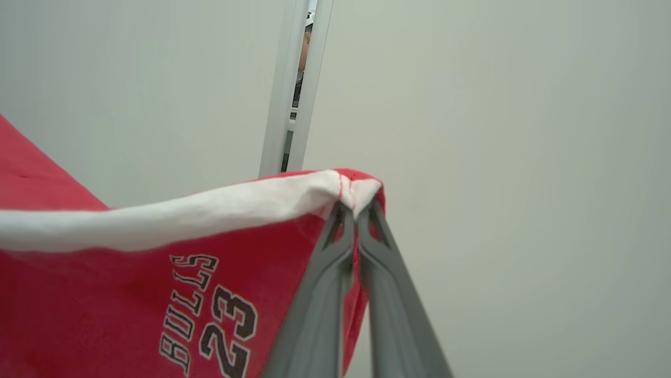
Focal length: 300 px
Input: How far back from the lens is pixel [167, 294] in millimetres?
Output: About 161 millimeters
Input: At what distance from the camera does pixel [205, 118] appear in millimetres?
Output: About 607 millimeters
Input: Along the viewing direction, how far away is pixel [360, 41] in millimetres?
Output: About 495 millimeters
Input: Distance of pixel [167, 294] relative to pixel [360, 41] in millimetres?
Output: About 469 millimeters
